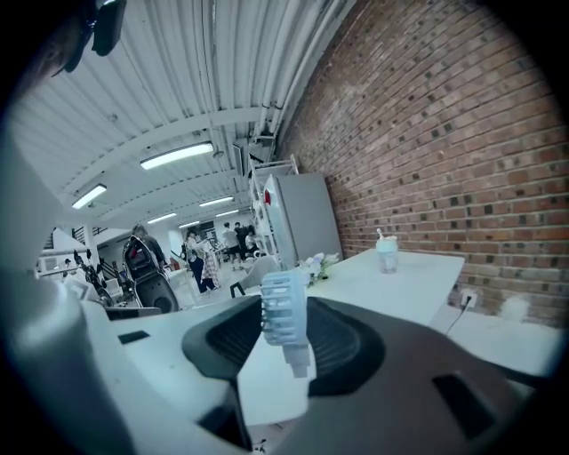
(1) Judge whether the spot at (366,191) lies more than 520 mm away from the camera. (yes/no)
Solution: yes
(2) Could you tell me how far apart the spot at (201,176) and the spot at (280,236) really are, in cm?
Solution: about 324.7 cm
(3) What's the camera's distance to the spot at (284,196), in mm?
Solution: about 1166 mm
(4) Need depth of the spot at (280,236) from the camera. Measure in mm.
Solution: about 1360 mm
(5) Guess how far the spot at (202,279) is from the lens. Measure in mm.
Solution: about 2811 mm
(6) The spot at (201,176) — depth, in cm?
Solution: about 316.4 cm
